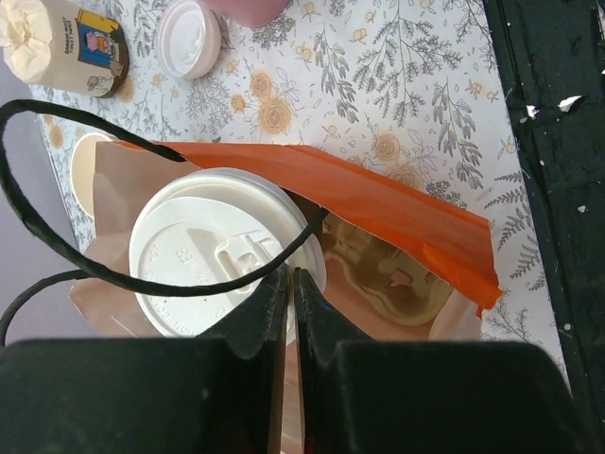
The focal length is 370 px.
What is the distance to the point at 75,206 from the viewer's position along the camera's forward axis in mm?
662

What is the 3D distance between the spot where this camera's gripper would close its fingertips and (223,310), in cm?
3.5

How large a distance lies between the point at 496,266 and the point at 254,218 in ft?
1.010

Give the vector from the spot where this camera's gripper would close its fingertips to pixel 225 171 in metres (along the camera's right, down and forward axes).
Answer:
(-0.027, -0.042, 0.003)

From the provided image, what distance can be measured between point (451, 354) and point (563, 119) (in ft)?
1.233

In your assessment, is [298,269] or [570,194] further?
[570,194]

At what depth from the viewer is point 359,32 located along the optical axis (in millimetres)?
382

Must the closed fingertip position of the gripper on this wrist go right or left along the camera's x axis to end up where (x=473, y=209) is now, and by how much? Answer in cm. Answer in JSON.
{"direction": "right", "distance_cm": 17.5}

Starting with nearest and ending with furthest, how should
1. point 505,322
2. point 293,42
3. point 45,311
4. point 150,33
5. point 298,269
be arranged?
point 298,269 < point 505,322 < point 293,42 < point 150,33 < point 45,311

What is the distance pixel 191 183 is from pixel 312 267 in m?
0.060

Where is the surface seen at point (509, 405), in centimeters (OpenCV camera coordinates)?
(1.7, 1.4, 2.9)

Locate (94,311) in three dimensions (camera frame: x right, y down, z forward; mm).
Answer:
(-129, 52, 236)

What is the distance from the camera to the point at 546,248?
340 mm

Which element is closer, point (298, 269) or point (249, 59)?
point (298, 269)

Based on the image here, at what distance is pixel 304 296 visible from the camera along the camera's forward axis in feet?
0.348

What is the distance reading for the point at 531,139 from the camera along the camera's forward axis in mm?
332

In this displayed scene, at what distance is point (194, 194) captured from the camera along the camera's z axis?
0.482ft

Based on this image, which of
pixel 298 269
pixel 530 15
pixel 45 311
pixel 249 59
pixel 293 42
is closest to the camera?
pixel 298 269

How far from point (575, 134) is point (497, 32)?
0.113m

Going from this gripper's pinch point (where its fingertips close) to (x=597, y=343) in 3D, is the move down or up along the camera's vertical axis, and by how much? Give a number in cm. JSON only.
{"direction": "down", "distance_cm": 8.6}

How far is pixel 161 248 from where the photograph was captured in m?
0.160

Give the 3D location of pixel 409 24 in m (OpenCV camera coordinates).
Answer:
(0.112, -0.201, 0.359)

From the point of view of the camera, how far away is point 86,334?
68.5 cm

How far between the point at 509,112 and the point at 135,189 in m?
0.325

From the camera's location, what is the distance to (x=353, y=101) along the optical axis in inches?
15.66

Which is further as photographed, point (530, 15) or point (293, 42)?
point (293, 42)

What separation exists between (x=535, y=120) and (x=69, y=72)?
54.1 cm
